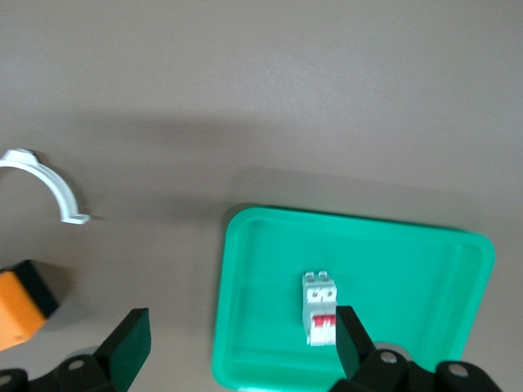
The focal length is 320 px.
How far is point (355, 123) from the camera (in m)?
0.366
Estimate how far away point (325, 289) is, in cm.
37.4
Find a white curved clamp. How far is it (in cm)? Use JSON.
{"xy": [19, 158], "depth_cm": 35.5}
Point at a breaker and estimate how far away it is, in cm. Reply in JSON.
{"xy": [320, 304], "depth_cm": 37.0}
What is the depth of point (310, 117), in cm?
36.3
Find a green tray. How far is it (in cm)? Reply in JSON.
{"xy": [413, 281], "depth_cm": 42.2}
